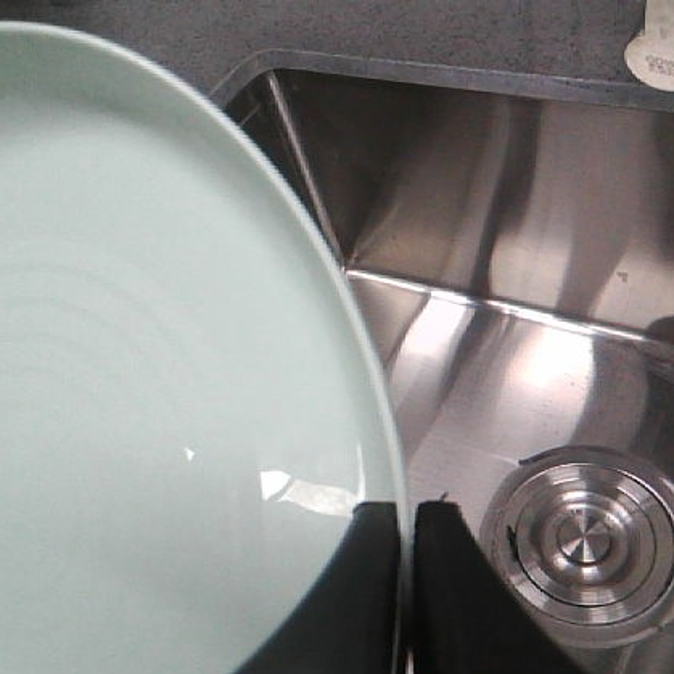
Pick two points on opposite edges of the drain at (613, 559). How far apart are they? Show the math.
Real size ≈ 13.6 cm
Opposite edges: (521, 467), (671, 617)
Size in the image = √((671 − 521)² + (617 − 467)²) = 212 px
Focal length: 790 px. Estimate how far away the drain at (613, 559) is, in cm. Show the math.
Distance from the camera = focal length × real size ÷ size in the image = 790 × 13.6 ÷ 212 = 50.7 cm
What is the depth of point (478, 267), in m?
0.639
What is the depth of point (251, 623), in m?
0.159
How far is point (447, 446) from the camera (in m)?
0.580
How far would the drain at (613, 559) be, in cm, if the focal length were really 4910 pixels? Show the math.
Distance from the camera = focal length × real size ÷ size in the image = 4910 × 13.6 ÷ 212 = 315.0 cm
